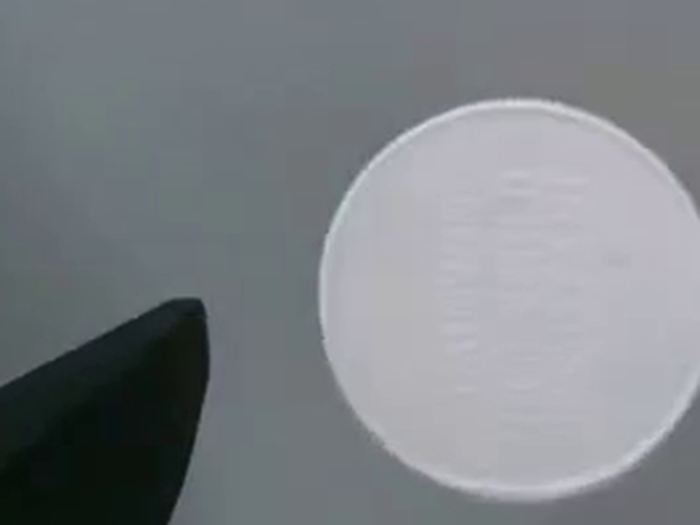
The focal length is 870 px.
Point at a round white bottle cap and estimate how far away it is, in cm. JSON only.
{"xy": [518, 298], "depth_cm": 9.4}
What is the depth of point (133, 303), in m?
0.172
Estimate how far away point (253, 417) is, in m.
0.171
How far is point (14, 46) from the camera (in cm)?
16.8
